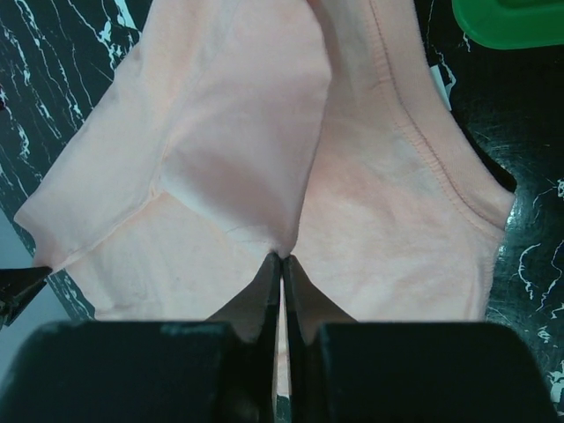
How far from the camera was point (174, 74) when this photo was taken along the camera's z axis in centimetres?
25.9

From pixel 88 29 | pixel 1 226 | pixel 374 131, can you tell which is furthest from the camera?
pixel 1 226

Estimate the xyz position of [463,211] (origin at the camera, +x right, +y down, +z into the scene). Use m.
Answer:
(0.107, -0.002, 0.206)

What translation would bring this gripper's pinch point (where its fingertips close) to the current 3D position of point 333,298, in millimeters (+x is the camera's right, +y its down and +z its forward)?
(43, 52, 149)

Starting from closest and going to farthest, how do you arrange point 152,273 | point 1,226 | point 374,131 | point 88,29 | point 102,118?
point 374,131
point 88,29
point 102,118
point 152,273
point 1,226

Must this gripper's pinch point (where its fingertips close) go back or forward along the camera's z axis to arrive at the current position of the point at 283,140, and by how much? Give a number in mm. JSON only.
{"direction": "forward", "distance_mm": 57}

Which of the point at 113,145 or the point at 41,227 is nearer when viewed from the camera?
the point at 113,145

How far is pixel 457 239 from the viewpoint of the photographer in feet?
0.71

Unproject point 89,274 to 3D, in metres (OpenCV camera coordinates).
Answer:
(-0.323, 0.097, 0.564)

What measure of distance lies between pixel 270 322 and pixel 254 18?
19.0cm

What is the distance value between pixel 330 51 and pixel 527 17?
111mm

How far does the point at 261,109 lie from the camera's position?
21.7cm

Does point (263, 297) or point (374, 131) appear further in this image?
point (374, 131)

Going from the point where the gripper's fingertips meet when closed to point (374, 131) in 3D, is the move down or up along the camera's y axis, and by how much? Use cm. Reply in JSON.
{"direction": "up", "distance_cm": 7.0}

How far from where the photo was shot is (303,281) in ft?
0.35

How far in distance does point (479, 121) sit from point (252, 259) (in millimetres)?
220

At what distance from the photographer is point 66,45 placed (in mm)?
320

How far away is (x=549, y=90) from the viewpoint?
0.16 meters

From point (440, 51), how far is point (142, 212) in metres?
0.34

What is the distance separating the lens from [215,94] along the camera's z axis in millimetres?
240

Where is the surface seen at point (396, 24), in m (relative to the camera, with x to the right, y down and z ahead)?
(0.057, -0.099, 0.176)

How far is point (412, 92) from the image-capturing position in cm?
18.8

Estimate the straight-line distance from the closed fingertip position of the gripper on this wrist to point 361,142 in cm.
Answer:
10.7

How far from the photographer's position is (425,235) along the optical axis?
0.23 metres

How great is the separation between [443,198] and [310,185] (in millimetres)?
91

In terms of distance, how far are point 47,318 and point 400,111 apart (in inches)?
33.63

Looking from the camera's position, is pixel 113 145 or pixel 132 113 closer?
pixel 132 113
